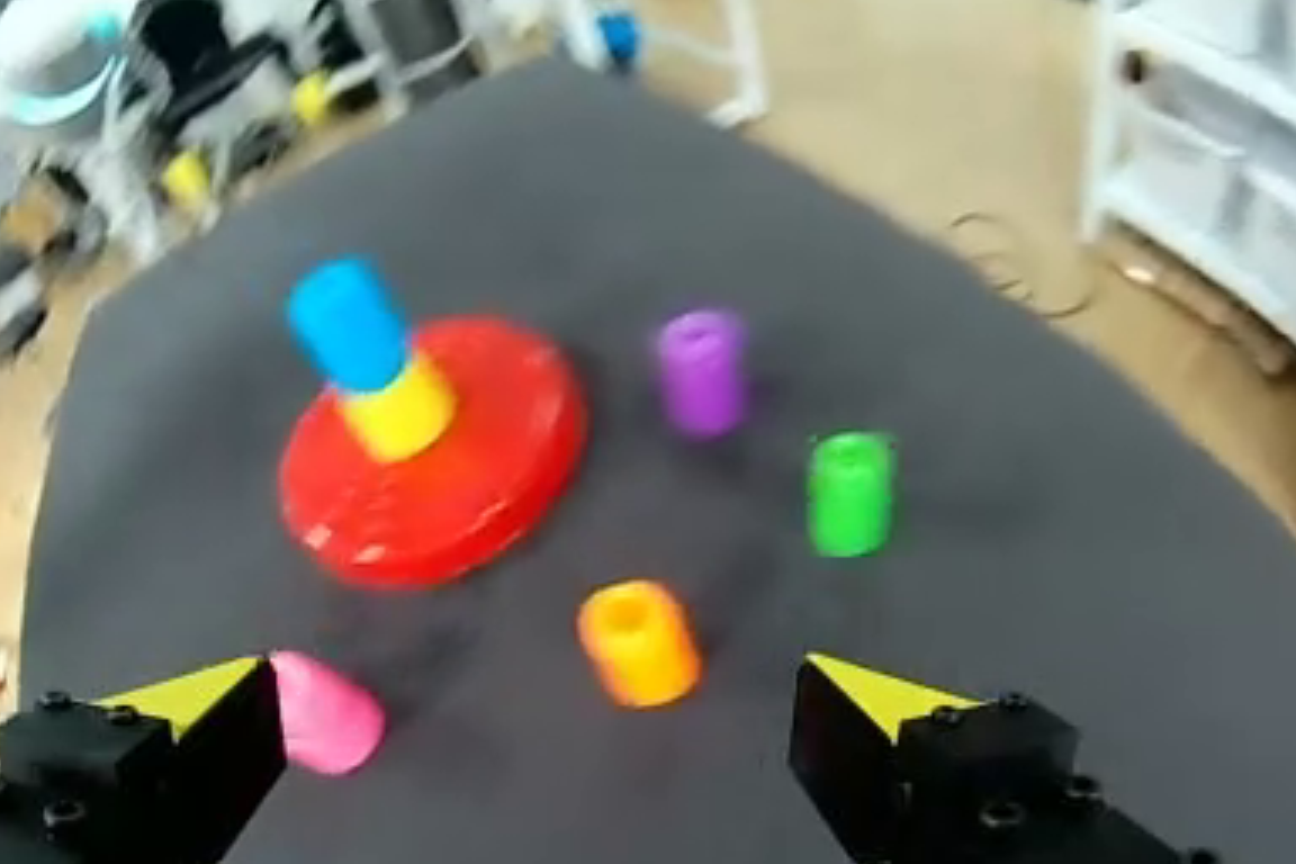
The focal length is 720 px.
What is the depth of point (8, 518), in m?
1.801
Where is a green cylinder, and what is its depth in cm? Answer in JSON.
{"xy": [852, 467], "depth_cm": 25.6}
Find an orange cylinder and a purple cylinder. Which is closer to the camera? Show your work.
Orange cylinder: pixel (636, 629), depth ~ 24.9 cm
Purple cylinder: pixel (703, 342), depth ~ 32.4 cm
Compare the depths: 24.9 < 32.4
Closer to the camera: orange cylinder
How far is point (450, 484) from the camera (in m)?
0.350
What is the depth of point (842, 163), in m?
1.641
